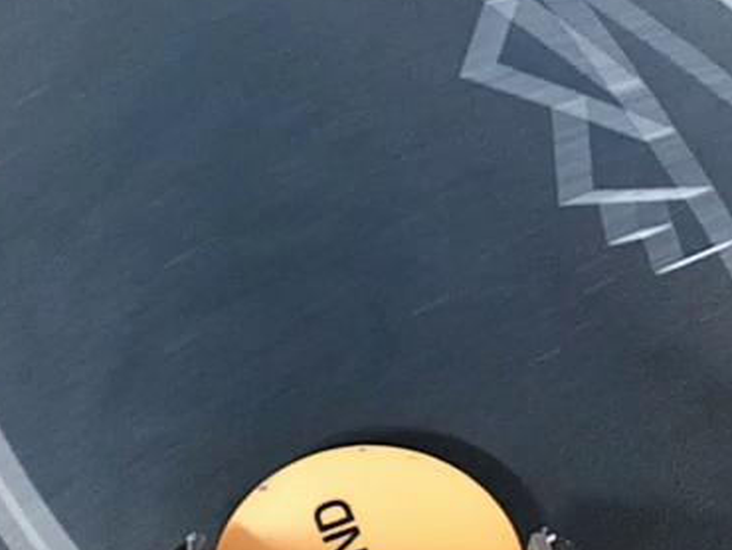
What's the range from the camera to pixel (626, 495)? Roughly is fine.
Answer: It's about 108 mm away.
What's the range from the camera to pixel (463, 254)? Roughly is fine.
Answer: It's about 112 mm away.
What's the range from the camera to pixel (689, 252)? Roughly is fine.
Answer: It's about 112 mm away.
What's the range from the camera to pixel (18, 38)? Roughly is fine.
Answer: It's about 117 mm away.
